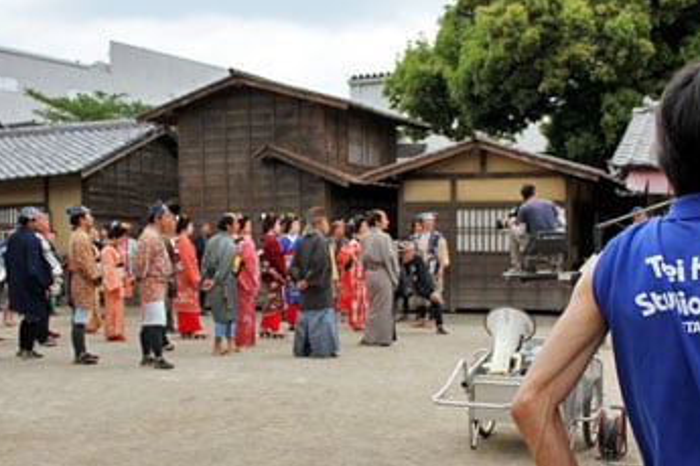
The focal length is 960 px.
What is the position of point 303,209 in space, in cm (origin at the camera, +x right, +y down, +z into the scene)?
(-103, -51, 2129)

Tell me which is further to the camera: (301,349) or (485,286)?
(485,286)

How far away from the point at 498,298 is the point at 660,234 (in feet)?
56.1

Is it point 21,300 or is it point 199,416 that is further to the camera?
point 21,300

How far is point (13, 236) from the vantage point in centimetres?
1235

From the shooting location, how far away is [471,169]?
18952 mm

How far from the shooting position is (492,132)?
2456 centimetres

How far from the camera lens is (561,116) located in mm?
23383

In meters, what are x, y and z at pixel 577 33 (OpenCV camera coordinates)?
(5.07, -4.45, 21.35)

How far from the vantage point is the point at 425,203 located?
19320 mm

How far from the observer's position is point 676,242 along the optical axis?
1.77 metres

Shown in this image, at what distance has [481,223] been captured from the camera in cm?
1892

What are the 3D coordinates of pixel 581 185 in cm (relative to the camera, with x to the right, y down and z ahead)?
(467, -96, 1923)

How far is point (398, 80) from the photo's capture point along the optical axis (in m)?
26.7

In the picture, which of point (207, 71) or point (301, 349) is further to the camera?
point (207, 71)

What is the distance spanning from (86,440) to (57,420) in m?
0.93

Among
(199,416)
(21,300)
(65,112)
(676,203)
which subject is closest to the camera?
(676,203)

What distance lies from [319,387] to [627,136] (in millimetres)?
10674

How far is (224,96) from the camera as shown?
22.2 meters

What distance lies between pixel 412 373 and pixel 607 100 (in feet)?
42.5

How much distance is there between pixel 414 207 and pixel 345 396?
10.2 m

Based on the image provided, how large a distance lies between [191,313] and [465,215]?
676 cm

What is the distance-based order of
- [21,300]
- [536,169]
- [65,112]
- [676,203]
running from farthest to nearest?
[65,112], [536,169], [21,300], [676,203]
